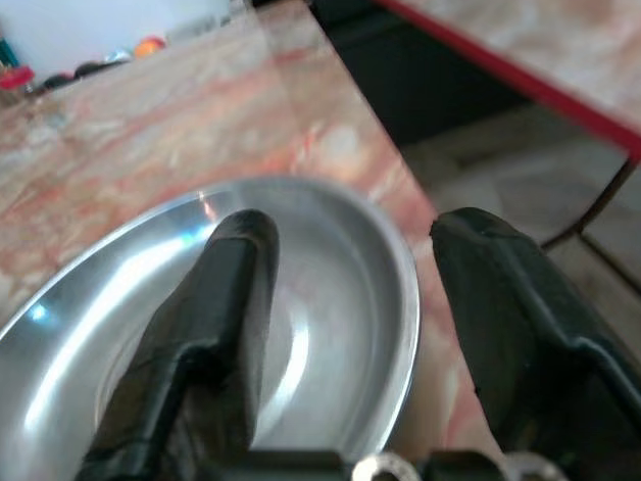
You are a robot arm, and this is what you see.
3D dist the point at (349, 428) to the point at (363, 328):
4cm
camera depth of the point at (188, 437):
6cm
measured distance the point at (375, 285) to the point at (188, 437):
10cm
closest between the point at (363, 328) and the point at (116, 235):
the point at (363, 328)
larger camera distance the point at (349, 428) or the point at (375, 285):
the point at (375, 285)
the point at (319, 234) observed depth:
19cm
the point at (267, 397) z-depth:
15cm
Distance (the point at (267, 397), the point at (116, 235)):
13cm
